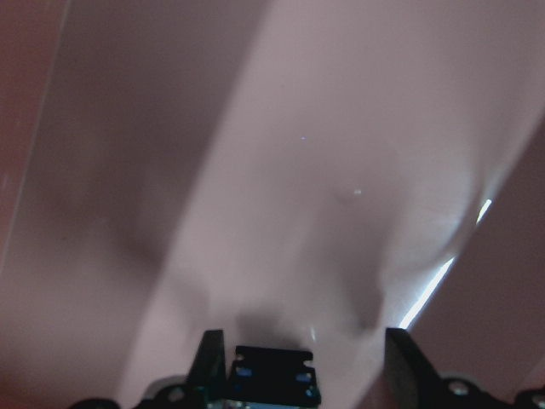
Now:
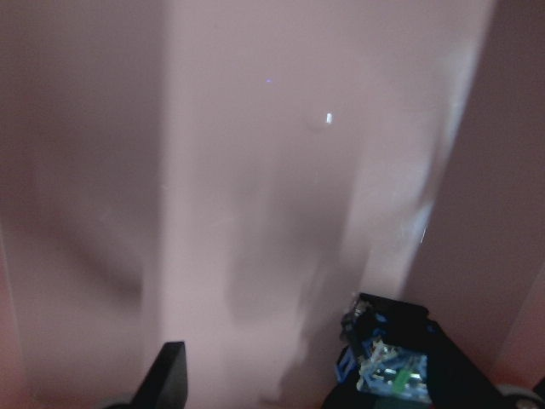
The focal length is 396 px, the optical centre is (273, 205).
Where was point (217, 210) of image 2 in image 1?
[213, 266]
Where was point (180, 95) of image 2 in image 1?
[215, 160]
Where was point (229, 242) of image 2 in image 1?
[214, 298]
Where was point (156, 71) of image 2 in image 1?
[202, 135]
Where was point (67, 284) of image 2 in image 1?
[52, 291]
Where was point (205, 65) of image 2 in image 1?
[245, 143]
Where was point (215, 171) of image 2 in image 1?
[222, 232]
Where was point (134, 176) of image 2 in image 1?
[150, 215]
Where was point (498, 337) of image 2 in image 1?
out of view
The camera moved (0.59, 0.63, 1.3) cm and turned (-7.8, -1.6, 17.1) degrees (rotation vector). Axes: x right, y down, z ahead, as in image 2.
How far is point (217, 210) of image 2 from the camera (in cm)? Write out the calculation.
Match in image 1: (213, 266)
Lens distortion: small
Without the rotation = (213, 266) rotated by (7.8, 1.6, -17.1) degrees = (237, 225)
Shift in x = 237 - 217 = 20 px
Pixels from centre = 237 - 273 = -36 px
Depth = (focal length · move right - pixels from centre · move ahead) / shift = (396 · 0.59 - (-36) · 1.3) / 20 = (233.64 - (-46.8)) / 20 = 280.44 / 20 = 14.0 cm
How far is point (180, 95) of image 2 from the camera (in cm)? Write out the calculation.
Match in image 1: (215, 160)
Lens distortion: small
Without the rotation = (215, 160) rotated by (7.8, 1.6, -17.1) degrees = (206, 123)
Shift in y = 123 - 95 = 28 px
Pixels from centre = 123 - 205 = -82 px
Depth = (focal length · move down - pixels from centre · move ahead) / shift = (396 · 0.63 - (-82) · 1.3) / 28 = (249.48 - (-106.6)) / 28 = 356.08 / 28 = 12.7 cm
